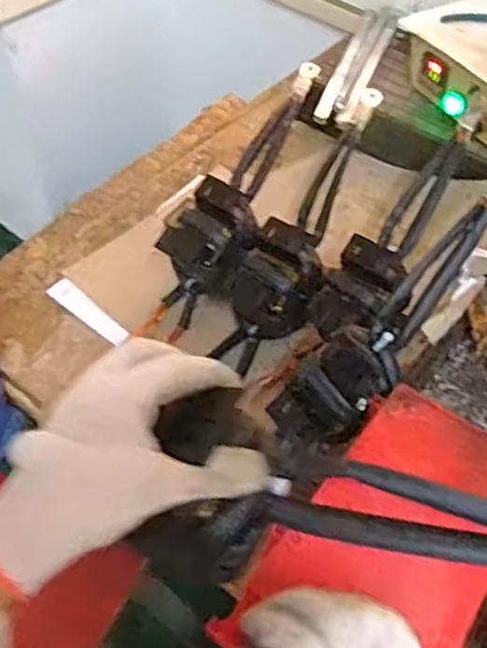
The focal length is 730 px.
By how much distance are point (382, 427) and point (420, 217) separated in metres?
0.275

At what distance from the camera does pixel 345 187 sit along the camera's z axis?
3.050ft

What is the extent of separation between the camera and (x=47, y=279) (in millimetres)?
854

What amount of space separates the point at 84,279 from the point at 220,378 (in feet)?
1.553

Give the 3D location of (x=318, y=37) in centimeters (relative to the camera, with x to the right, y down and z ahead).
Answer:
(13.9, -53.2, 130.1)

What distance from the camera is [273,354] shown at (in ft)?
2.581

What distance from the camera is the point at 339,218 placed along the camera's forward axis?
0.899 m

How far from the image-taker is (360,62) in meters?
1.003

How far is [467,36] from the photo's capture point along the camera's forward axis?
881 mm

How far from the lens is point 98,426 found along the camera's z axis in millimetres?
390

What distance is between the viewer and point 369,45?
1029 mm

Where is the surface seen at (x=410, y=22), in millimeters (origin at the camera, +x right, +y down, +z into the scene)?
(219, -397, 914)

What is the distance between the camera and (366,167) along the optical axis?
3.221ft

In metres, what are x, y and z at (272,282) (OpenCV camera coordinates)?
(0.031, -0.044, 0.743)
